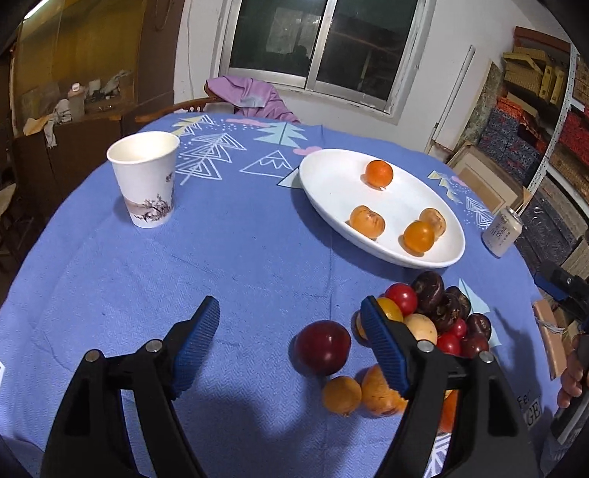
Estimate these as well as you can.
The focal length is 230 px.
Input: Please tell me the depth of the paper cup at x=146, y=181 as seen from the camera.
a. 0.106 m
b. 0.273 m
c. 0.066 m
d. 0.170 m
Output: d
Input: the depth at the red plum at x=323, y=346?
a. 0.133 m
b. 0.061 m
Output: a
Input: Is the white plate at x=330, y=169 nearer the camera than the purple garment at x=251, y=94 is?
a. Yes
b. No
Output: a
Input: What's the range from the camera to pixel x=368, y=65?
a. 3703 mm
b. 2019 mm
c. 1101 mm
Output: c
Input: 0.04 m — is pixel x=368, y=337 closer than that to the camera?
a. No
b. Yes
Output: a
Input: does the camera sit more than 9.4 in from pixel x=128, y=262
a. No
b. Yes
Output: a
